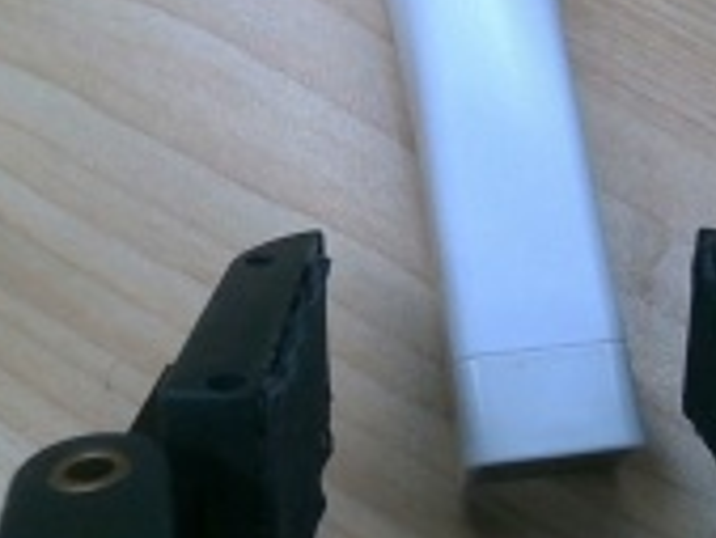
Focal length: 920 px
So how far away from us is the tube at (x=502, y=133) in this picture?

10.8 cm.

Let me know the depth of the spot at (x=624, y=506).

11.3 cm.

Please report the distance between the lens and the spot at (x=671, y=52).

13.6 cm.

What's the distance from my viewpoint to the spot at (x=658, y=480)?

11.4 cm.

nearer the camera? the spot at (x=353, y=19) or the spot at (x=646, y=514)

The spot at (x=646, y=514).

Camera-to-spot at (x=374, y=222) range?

12.9 cm.

